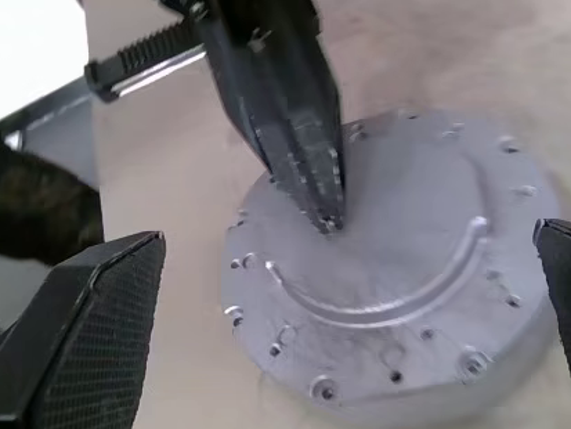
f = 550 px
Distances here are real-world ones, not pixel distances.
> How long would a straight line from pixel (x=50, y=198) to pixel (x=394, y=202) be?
0.682 metres
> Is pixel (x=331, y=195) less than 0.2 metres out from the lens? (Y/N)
Y
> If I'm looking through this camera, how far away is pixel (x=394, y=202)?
0.155 metres
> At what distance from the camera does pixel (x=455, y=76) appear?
0.225 metres
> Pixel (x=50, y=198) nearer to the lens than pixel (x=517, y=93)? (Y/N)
N
